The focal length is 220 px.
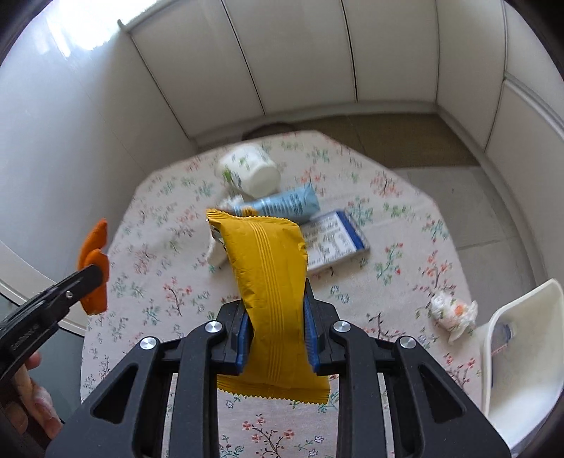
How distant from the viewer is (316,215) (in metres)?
0.276

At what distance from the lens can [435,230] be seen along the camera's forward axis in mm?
220

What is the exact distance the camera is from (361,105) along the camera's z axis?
78.1 centimetres

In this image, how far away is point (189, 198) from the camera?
349 millimetres

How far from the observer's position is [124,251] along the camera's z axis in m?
0.336

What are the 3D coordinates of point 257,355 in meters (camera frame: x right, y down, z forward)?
(-0.009, 0.055, 0.086)

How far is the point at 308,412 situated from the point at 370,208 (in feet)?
0.811

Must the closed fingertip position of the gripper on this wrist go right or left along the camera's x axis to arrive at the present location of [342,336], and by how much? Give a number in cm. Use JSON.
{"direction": "right", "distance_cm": 2.2}

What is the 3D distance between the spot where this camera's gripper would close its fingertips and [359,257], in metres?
0.136

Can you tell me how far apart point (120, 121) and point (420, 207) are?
85.6cm

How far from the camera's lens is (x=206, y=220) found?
0.311 meters

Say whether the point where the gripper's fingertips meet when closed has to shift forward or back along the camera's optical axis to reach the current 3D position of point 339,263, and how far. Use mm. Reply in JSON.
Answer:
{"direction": "forward", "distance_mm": 104}

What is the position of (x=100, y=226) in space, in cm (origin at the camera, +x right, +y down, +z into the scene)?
(-14.5, -0.6, 13.4)

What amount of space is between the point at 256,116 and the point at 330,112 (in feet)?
1.079

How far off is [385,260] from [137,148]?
81.4cm

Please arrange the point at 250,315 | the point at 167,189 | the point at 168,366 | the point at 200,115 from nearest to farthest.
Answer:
the point at 168,366 < the point at 250,315 < the point at 167,189 < the point at 200,115

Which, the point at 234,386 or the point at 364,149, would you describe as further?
the point at 364,149

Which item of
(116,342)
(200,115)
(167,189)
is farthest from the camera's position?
(200,115)

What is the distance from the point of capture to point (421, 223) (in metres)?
0.230

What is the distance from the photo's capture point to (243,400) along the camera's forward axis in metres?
0.173

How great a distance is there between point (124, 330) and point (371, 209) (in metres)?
0.405

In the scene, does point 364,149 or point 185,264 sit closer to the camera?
point 185,264

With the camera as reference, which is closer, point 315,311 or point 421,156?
point 315,311

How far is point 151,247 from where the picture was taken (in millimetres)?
316

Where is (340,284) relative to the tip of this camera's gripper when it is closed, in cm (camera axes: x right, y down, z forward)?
(6.5, 1.8, 9.1)

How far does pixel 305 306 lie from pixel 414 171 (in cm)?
70.6

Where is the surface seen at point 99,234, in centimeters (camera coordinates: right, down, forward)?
(-14.5, 0.1, 13.3)
